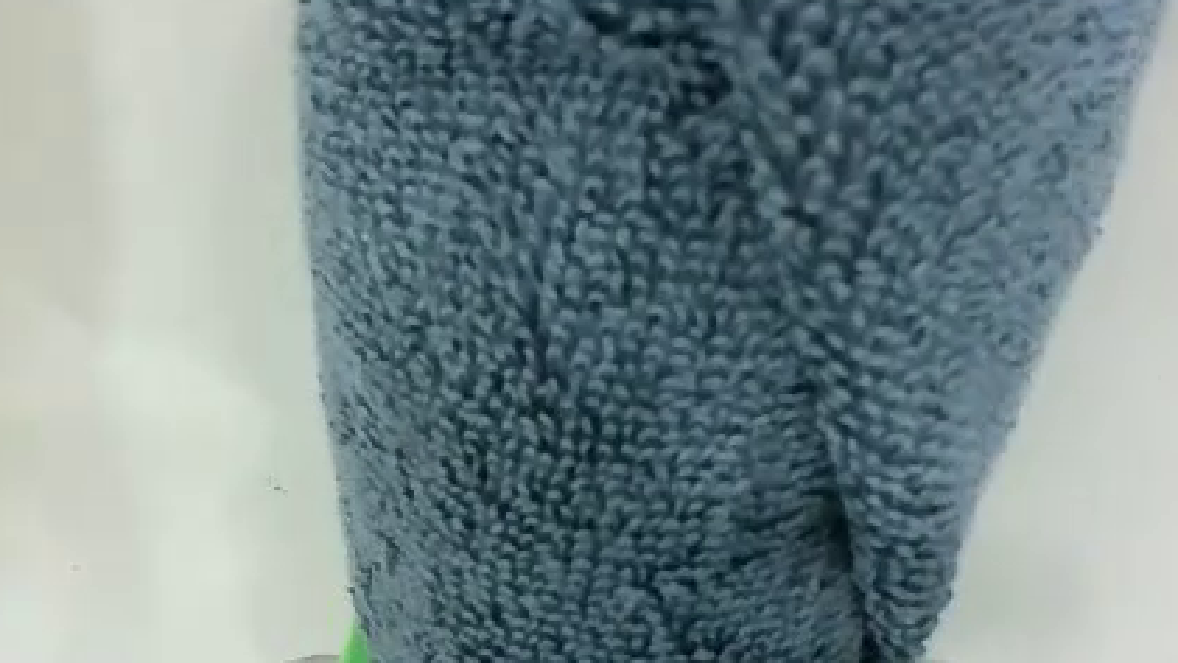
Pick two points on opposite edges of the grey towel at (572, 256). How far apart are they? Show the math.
Physical size ≈ 6.3 cm
Endpoints: (307, 182), (1023, 384)
Apparent size = √((1023 - 307)² + (384 - 182)²) = 744 px
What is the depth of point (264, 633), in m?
0.181
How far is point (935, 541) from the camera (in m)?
0.086
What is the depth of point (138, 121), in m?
0.137
